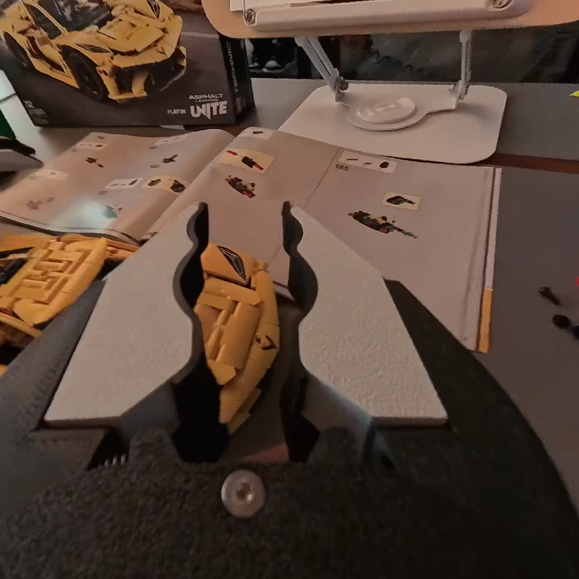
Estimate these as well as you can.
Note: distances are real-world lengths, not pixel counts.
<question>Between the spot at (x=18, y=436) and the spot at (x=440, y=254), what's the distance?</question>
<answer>Estimated: 27 cm.</answer>
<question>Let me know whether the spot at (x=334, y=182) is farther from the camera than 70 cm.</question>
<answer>no</answer>
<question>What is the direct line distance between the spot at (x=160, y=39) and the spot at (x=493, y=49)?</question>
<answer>Estimated: 242 cm.</answer>
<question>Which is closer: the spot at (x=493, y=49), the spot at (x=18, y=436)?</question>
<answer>That's the spot at (x=18, y=436).</answer>
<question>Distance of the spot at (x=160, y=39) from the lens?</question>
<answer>Looks like 38 cm.</answer>
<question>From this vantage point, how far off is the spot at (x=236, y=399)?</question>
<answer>Around 19 cm.</answer>
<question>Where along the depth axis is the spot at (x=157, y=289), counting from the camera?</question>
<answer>Estimated at 9 cm.</answer>
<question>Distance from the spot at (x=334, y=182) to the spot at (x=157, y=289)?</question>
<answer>Roughly 28 cm.</answer>
